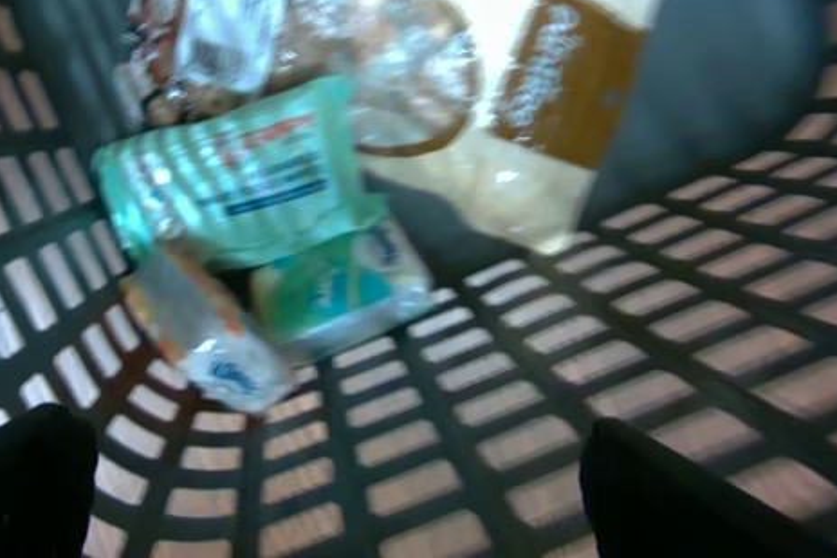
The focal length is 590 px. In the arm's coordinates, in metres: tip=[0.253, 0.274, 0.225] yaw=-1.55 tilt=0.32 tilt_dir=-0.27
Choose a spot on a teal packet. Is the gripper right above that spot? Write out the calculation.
Teal packet: pixel (242, 185)
Spot straight below the gripper: (296, 250)
Error right in the picture ≈ -0.024 m
Error up in the picture ≈ 0.031 m
Picture right, in the arm's axes = (cos(yaw), sin(yaw)) = (cos(-1.55), sin(-1.55)) = (0.021, -1.000)
Picture up, in the arm's axes = (-sin(yaw), cos(yaw)) = (1.000, 0.021)
Move = error right × picture right + error up × picture up = -0.024 × (0.021, -1.000) + 0.031 × (1.000, 0.021) = (0.030, 0.025) m
Goal = tip + move = (0.253, 0.274) + (0.030, 0.025) = (0.283, 0.299) m
Length of the move = √(0.030² + 0.025²) = 0.039 m
Lined up (within 0.02 m)? 0.039 ≥ 0.02, so no
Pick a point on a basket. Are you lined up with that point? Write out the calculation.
Basket: pixel (711, 329)
Spot straight below the gripper: (296, 250)
Error right in the picture ≈ 0.131 m
Error up in the picture ≈ -0.010 m
Picture right, in the arm's axes = (cos(yaw), sin(yaw)) = (cos(-1.55), sin(-1.55)) = (0.021, -1.000)
Picture up, in the arm's axes = (-sin(yaw), cos(yaw)) = (1.000, 0.021)
Move = error right × picture right + error up × picture up = 0.131 × (0.021, -1.000) + (-0.010) × (1.000, 0.021) = (-0.007, -0.131) m
Goal = tip + move = (0.253, 0.274) + (-0.007, -0.131) = (0.246, 0.143) m
Length of the move = √((-0.007)² + (-0.131)²) = 0.131 m
Lined up (within 0.02 m)? 0.131 ≥ 0.02, so no
